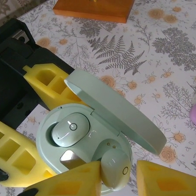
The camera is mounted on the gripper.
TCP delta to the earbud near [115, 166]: Left 0.002 m, then up 0.009 m, then back 0.008 m
